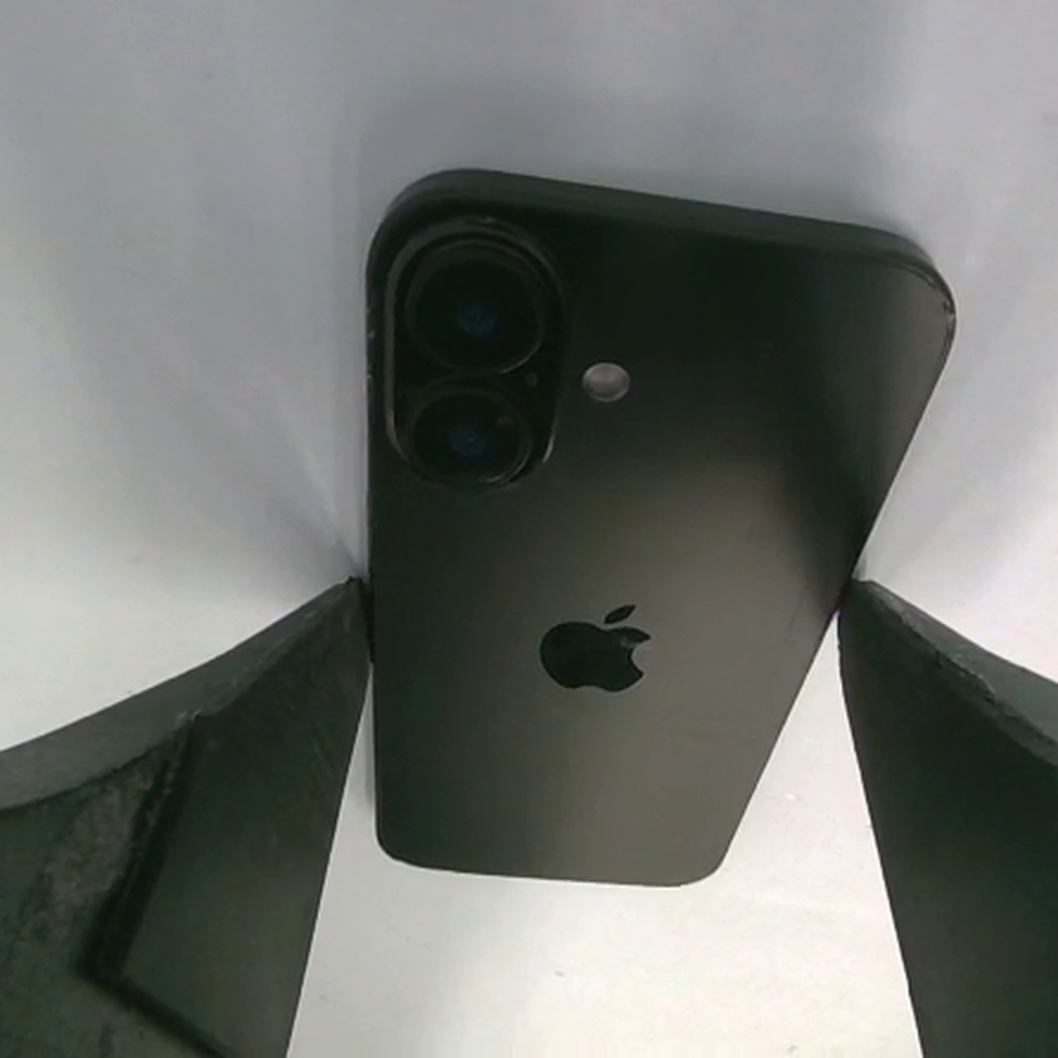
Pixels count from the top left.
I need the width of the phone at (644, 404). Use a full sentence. The phone at (644, 404) measures 2.8in across.
